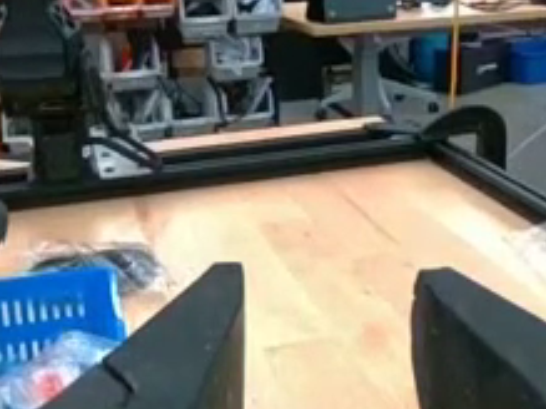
[INFO] nearest to cam (the point at (350, 382)|the point at (235, 175)): the point at (350, 382)
[INFO] the point at (88, 220) distance from viewpoint: 67.9 centimeters
[INFO] the point at (295, 397) depth: 43.5 centimeters
[INFO] d(the point at (88, 220), the point at (400, 185)): 27.3 centimeters
[INFO] camera-to-point at (215, 140) distance: 82.5 centimeters
[INFO] the point at (133, 165) camera depth: 75.0 centimeters
